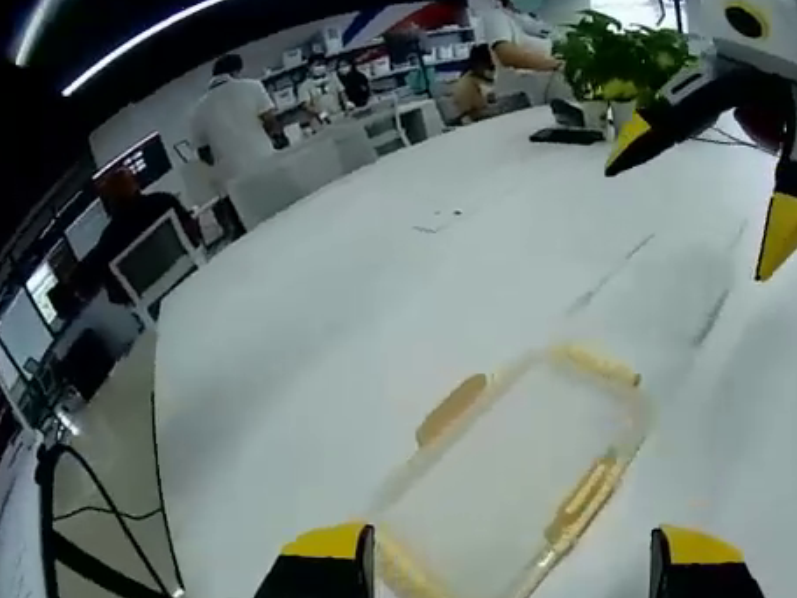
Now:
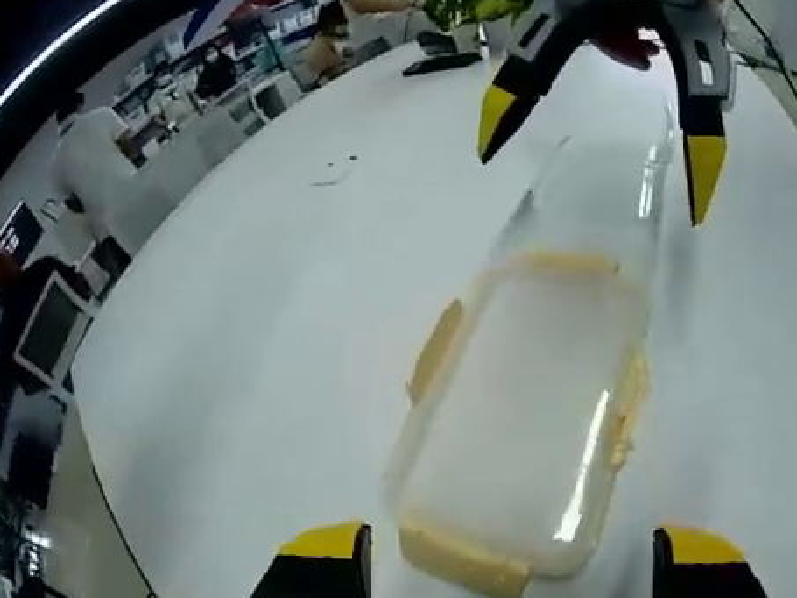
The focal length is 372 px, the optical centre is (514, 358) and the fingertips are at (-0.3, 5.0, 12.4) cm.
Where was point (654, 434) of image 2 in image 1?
[604, 537]
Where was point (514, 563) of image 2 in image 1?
out of view
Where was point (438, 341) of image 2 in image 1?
[454, 404]
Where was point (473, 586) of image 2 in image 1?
out of view
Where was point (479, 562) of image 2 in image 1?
[423, 588]
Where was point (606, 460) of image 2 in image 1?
[550, 545]
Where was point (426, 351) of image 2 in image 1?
[440, 409]
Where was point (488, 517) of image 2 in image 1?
[447, 556]
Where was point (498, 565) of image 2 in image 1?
[435, 594]
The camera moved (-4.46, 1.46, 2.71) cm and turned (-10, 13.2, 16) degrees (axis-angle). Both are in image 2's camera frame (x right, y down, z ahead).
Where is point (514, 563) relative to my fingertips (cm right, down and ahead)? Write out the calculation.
Same point in image 1: out of view, so can't triangulate
Estimated depth ≈ 14.8 cm
Right of the camera ≈ 0.0 cm
Down from the camera ≈ 9.2 cm
Offset = (right, down, depth) - fingertips = (0.0, 9.2, 14.8) - (-0.3, 5.0, 12.4) = (0.3, 4.2, 2.4) cm
Between the fingers? no
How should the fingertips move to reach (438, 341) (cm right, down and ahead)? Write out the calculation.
Same point in image 1: (454, 404)
Lens distortion: small
With the camera's turn undone = (454, 404) rotated by (10, -13.2, -16) degrees = (370, 368)
Disparity in x = 370 - 438 = -68 px
Pixels from centre = 370 - 514 = -144 px
Depth = (focal length × move right - pixels from centre × move ahead) / disparity = (372 × (-4.46) - (-144) × 2.71) / (-68) = (-1659.12 - (-390.24)) / (-68) = -1268.88 / (-68) = 18.7 cm
Right of the camera = (x - centre x) × depth / focal length = (438 - 514) × 18.7 / 372 = -3.8 cm
Down from the camera = (y - centre y) × depth / focal length = (341 - 358) × 18.7 / 372 = -0.9 cm
Offset = (right, down, depth) - fingertips = (-3.8, -0.9, 18.7) - (-0.3, 5.0, 12.4) = (-3.5, -5.9, 6.3) cm
Between the fingers? no
